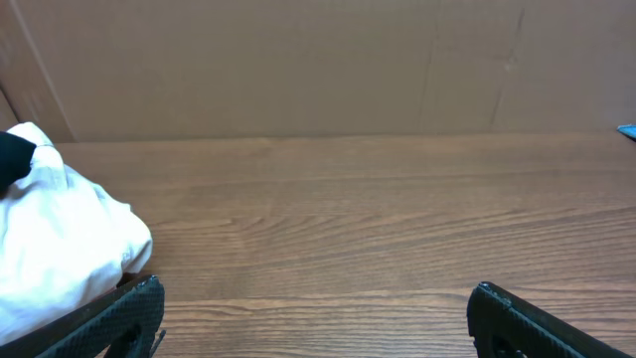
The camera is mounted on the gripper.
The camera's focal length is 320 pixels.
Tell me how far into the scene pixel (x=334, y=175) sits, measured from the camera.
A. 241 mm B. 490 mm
B. 490 mm

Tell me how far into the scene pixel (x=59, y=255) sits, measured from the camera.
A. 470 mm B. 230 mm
B. 230 mm

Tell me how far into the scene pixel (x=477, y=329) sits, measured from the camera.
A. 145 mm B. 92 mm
B. 92 mm

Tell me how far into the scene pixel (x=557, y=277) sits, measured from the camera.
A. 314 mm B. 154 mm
A. 314 mm

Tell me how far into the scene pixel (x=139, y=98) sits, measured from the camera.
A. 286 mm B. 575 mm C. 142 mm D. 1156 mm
B. 575 mm

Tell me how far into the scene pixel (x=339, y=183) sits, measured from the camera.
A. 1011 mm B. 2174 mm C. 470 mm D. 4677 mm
C. 470 mm

